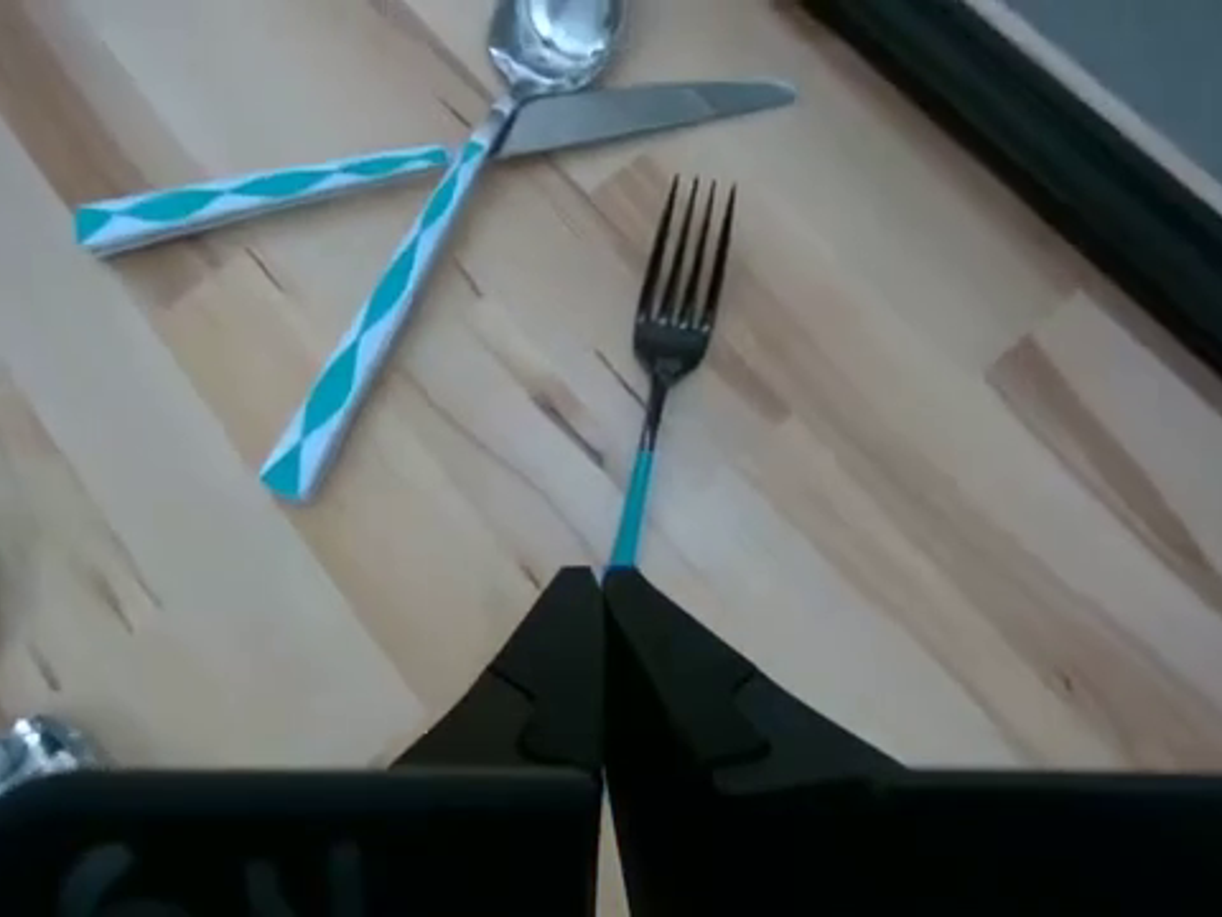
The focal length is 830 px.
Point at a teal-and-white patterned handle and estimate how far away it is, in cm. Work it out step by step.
Position in the image: (120, 225)
Endpoints: (76, 233), (442, 166)
Span in pixels = √((442 - 76)² + (233 - 166)²) = 372 px
Real span ≈ 11.7 cm
Depth = focal length · real span / span in pixels = 830 · 11.7 / 372 = 26.1 cm
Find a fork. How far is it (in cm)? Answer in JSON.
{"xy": [675, 314], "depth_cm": 24.1}
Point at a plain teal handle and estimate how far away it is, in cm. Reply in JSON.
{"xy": [630, 531], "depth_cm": 22.7}
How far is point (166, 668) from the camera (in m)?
0.23
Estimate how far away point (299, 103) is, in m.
0.27
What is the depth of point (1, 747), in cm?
21.9
